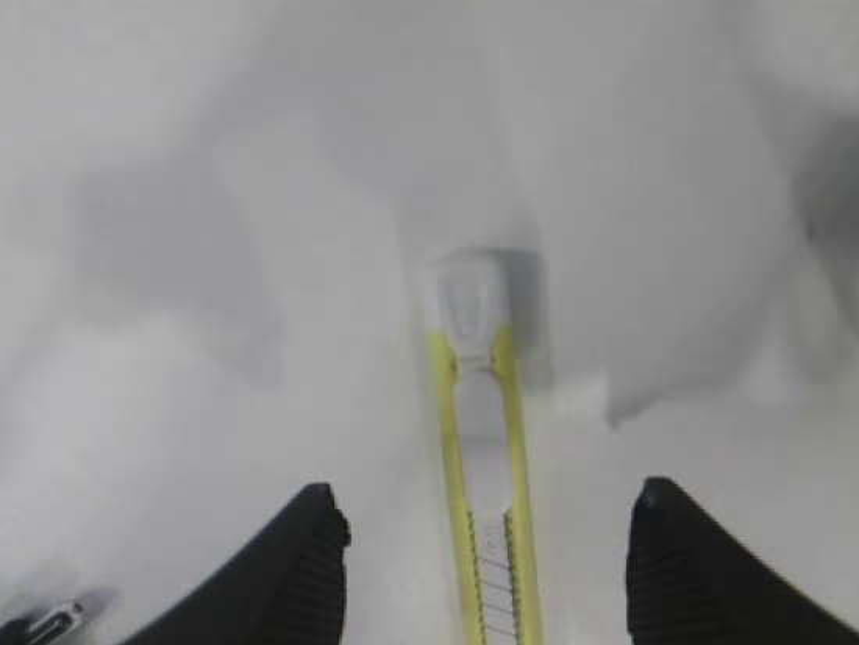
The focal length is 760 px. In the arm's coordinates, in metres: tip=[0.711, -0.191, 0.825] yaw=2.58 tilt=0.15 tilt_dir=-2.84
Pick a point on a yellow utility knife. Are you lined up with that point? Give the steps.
Yellow utility knife: at (488, 514)
Spot straight below the gripper: (473, 457)
Error right in the picture ≈ 0.002 m
Error up in the picture ≈ -0.011 m
Picture right, in the arm's axes = (cos(yaw), sin(yaw)) = (cos(2.58), sin(2.58)) = (-0.846, 0.533)
Picture up, in the arm's axes = (-sin(yaw), cos(yaw)) = (-0.533, -0.846)
Move = error right × picture right + error up × picture up = 0.002 × (-0.846, 0.533) + (-0.011) × (-0.533, -0.846) = (0.004, 0.010) m
New position = tip + move = (0.711, -0.191) + (0.004, 0.010) = (0.715, -0.181) m
Distance to move = √(0.004² + 0.010²) = 0.011 m
Lined up (within 0.02 m)? 0.011 < 0.02, so yes
